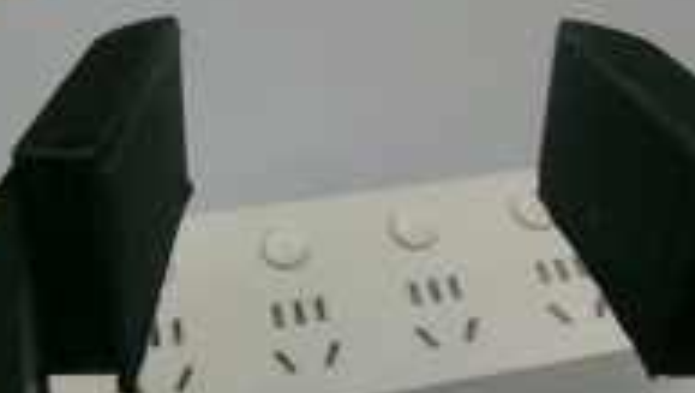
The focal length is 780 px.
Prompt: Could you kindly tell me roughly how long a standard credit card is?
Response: A standard credit card is about 8.6 centimetres long.

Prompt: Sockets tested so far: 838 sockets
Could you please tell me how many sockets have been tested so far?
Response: So far, 838 sockets have been tested.

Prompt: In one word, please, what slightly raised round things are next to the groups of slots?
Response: Buttons

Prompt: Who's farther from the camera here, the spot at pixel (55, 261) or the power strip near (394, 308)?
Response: The power strip near (394, 308), I'd say.

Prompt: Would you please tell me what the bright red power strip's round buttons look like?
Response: The power strip is white rather than bright red, and its round buttons are white too.

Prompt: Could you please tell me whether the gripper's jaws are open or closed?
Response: The gripper's jaws are open, with a wide gap between them.

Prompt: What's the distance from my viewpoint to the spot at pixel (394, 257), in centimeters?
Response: I'd estimate 25.0 cm.

